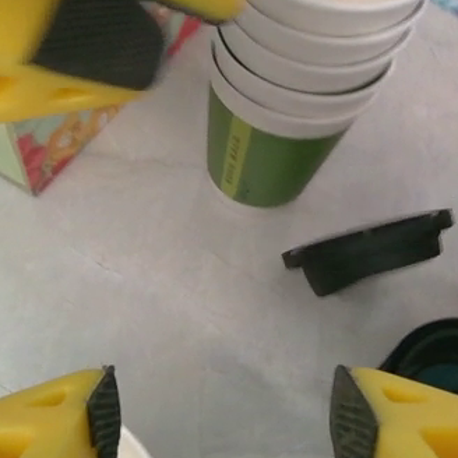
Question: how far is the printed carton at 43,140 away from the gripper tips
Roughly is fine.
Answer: about 24 cm

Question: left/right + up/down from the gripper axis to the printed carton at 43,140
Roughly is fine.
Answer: 10 cm to the left; 4 cm down

